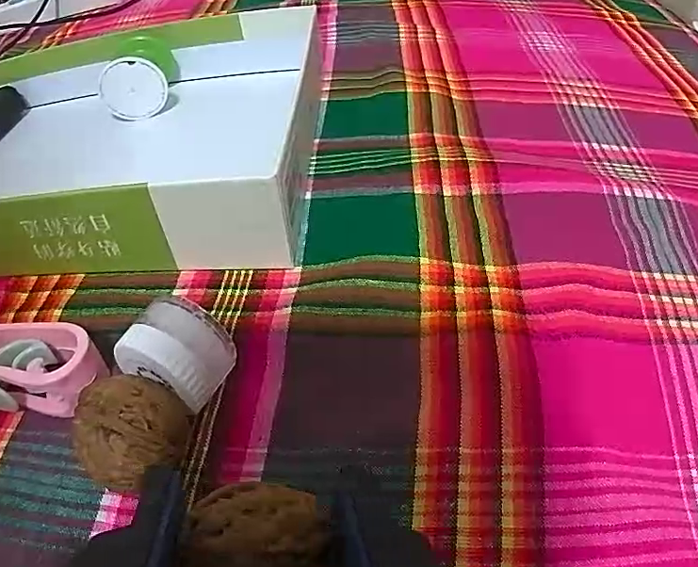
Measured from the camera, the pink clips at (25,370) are 14.2cm away.
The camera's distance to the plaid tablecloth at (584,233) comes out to 18.3cm.
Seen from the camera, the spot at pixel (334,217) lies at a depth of 19.5cm.
